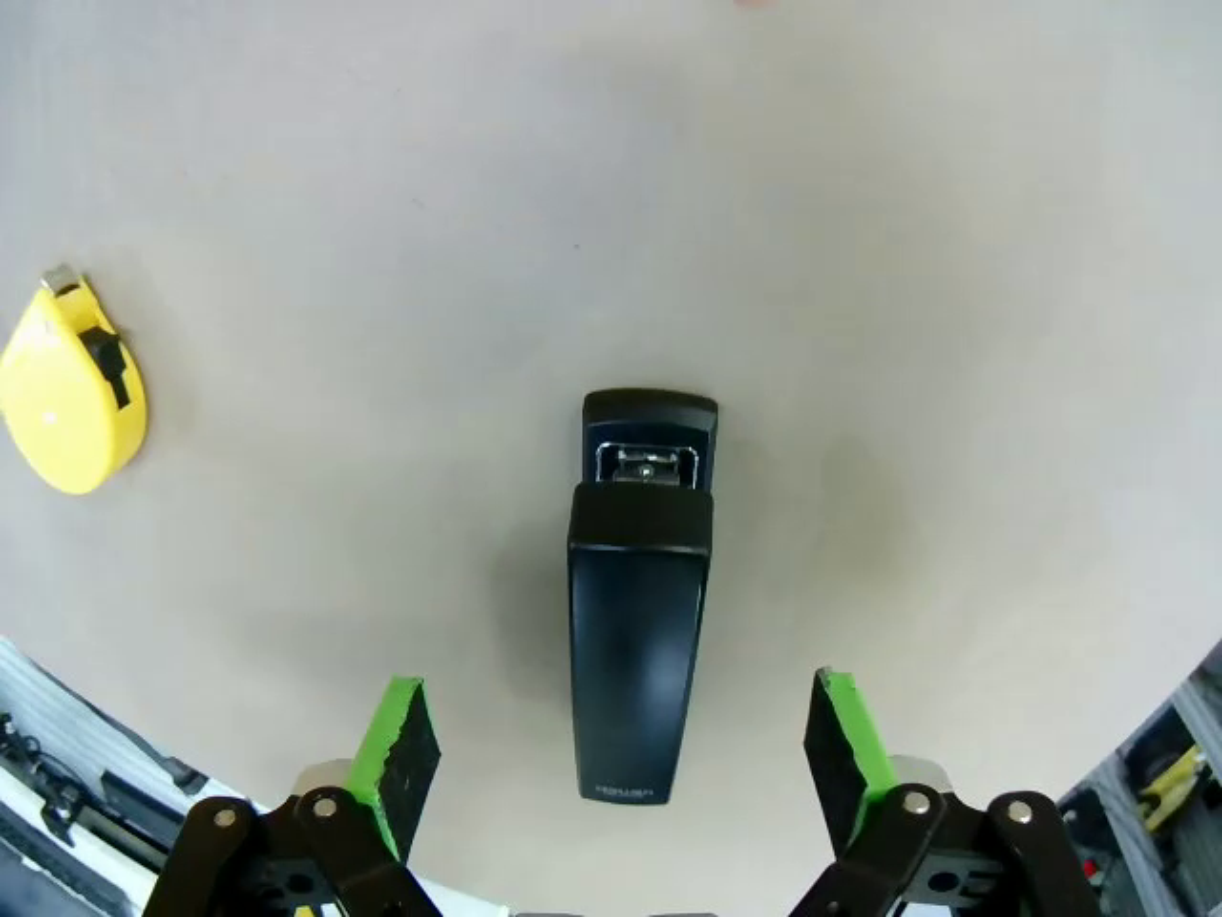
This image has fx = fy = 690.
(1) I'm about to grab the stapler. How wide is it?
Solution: 2.6cm
